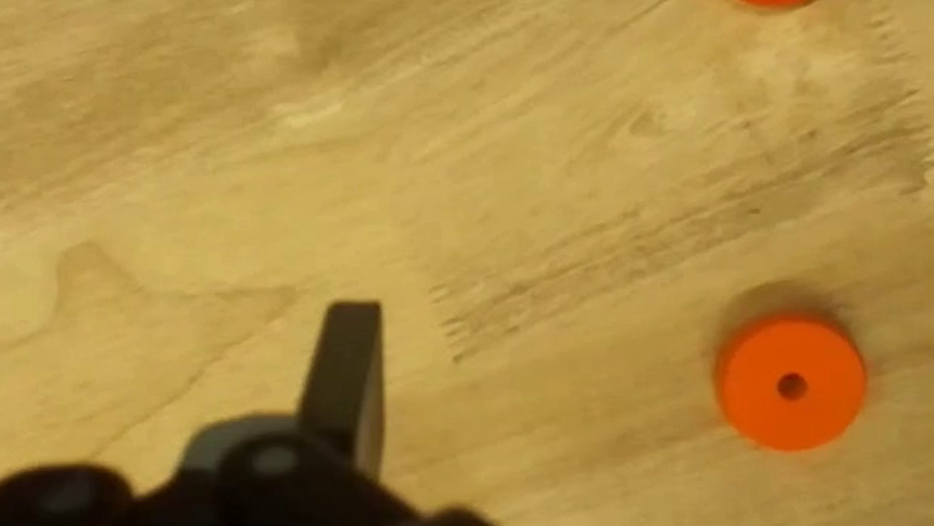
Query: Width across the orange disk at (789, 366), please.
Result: 3.6 cm.
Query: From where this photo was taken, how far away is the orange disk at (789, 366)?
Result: 28.9 cm.
